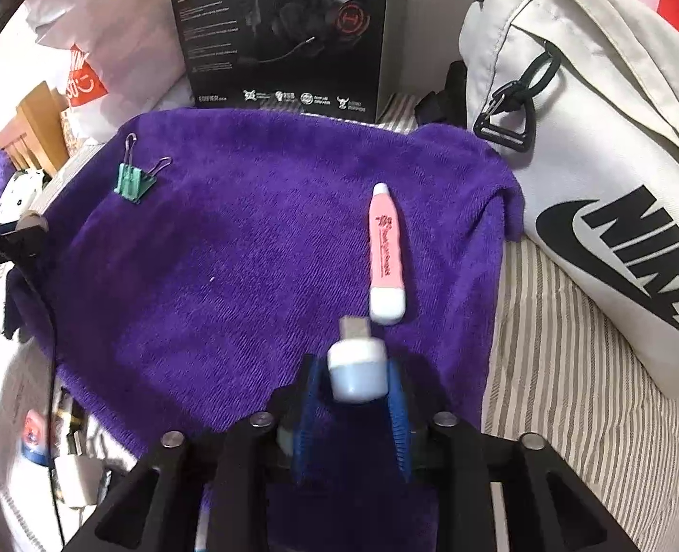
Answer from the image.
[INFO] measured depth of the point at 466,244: 15 centimeters
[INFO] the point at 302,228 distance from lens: 17 centimeters
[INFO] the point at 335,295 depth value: 15 centimeters
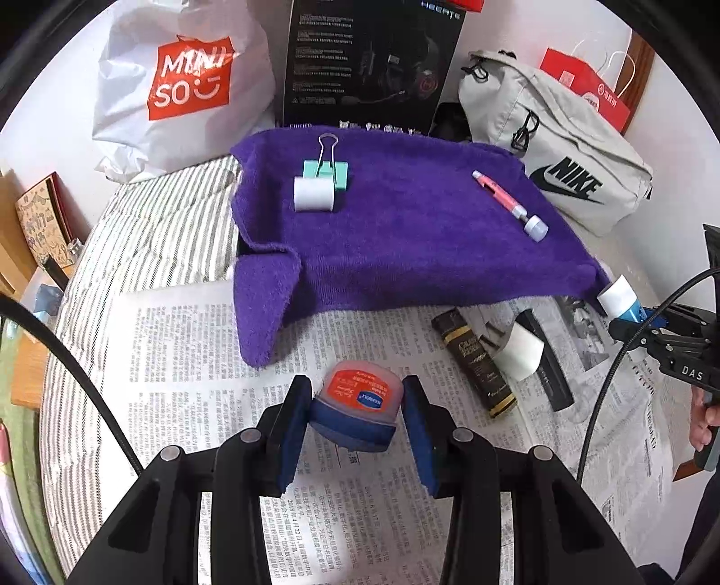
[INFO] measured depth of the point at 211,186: 24 centimeters
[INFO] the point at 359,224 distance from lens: 22 centimeters
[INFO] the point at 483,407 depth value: 15 centimeters
